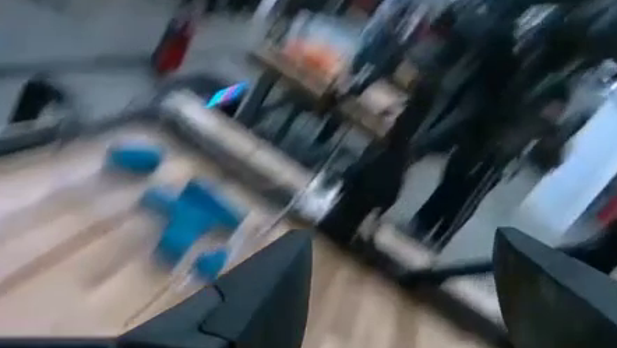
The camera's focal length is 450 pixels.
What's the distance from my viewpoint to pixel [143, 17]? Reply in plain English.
Seen from the camera, pixel [143, 17] lies at a depth of 4173 mm.
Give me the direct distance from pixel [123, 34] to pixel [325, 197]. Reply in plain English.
distance from pixel [123, 34] to pixel [325, 197] is roughly 3336 mm
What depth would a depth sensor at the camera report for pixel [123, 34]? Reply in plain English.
In camera coordinates, pixel [123, 34] has a depth of 3612 mm.
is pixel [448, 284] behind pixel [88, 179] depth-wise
Yes
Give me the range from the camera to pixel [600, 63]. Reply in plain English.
Pixel [600, 63] appears at a camera distance of 336 mm.
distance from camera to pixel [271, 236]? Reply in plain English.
The camera's distance to pixel [271, 236] comes out to 666 mm.
